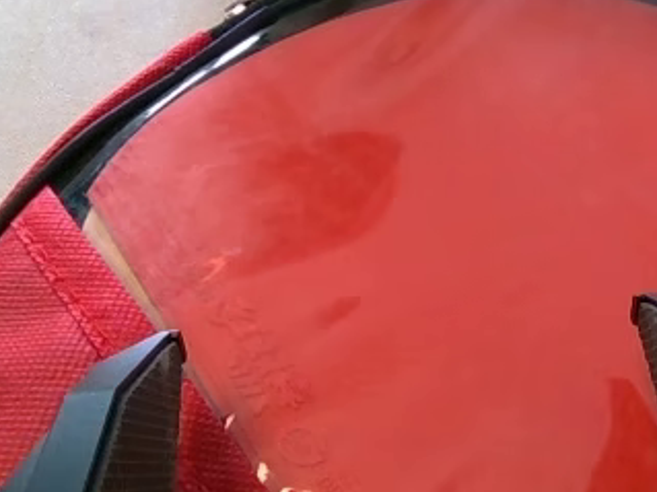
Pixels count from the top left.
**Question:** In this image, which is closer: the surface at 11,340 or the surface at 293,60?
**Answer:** the surface at 11,340

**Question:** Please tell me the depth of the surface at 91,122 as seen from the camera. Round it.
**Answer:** 18 cm

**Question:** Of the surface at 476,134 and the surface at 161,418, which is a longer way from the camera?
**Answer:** the surface at 476,134

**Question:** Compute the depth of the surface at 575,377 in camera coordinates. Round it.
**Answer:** 14 cm

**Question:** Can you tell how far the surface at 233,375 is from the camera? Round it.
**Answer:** 15 cm

